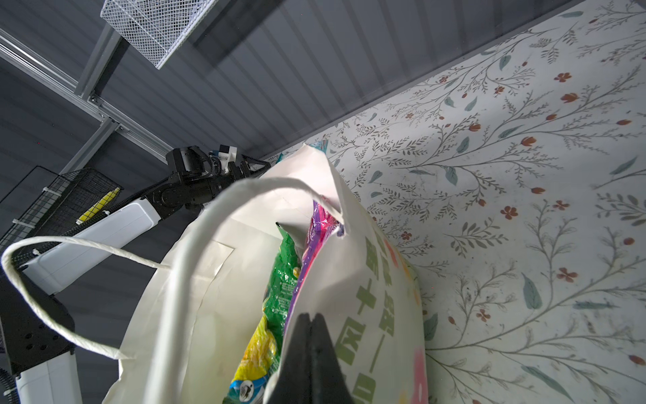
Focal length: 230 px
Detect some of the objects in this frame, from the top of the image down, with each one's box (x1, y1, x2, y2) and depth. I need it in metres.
1. white wire basket: [101, 0, 218, 69], 0.399 m
2. black wire basket: [0, 166, 119, 266], 0.601 m
3. green snack package: [223, 225, 300, 404], 0.167 m
4. yellow object: [232, 314, 277, 382], 0.169 m

